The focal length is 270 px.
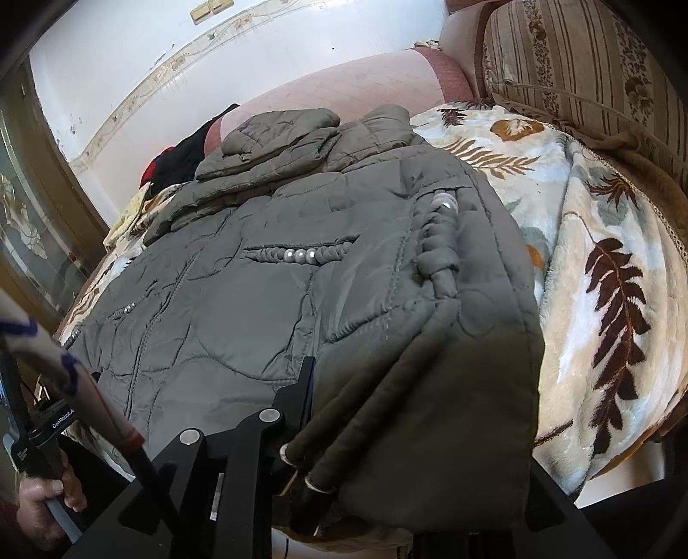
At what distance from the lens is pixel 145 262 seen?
0.321 m

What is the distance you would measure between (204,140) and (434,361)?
948 millimetres

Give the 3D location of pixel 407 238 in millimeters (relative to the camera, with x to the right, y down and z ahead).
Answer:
(33, -28, 124)

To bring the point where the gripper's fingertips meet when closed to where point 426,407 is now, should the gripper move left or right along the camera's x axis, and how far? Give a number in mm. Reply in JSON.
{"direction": "right", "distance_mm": 21}

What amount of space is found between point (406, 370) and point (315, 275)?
9.9 cm

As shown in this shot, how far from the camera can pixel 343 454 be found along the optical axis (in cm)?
6.1

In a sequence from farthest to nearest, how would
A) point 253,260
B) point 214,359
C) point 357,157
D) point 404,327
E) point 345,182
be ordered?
point 357,157
point 345,182
point 253,260
point 214,359
point 404,327

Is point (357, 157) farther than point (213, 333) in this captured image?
Yes

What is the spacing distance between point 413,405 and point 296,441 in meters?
0.033

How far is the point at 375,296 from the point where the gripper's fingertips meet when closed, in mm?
48

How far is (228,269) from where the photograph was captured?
0.196 metres

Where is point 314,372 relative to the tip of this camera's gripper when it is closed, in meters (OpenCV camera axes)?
(-0.011, -0.008, -0.034)

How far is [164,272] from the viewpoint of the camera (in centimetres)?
25.4

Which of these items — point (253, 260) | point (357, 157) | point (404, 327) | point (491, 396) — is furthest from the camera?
point (357, 157)

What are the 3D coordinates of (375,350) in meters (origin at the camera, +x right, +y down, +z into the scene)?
(0.011, 0.016, 0.077)

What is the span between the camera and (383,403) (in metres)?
0.066

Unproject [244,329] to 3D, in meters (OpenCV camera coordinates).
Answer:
(-0.053, 0.018, 0.139)

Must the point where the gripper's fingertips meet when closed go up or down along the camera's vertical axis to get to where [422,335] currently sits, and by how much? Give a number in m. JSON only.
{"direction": "up", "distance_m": 0.025}

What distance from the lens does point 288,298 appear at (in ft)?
0.486

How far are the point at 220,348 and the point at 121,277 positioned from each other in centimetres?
36.6

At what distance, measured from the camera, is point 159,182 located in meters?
0.752

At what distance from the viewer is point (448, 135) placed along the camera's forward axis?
1.106 feet

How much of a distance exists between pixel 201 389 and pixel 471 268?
139mm

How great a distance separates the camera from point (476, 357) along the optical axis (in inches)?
2.55

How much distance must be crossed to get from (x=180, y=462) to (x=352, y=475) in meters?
0.046

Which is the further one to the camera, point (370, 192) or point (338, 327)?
point (370, 192)
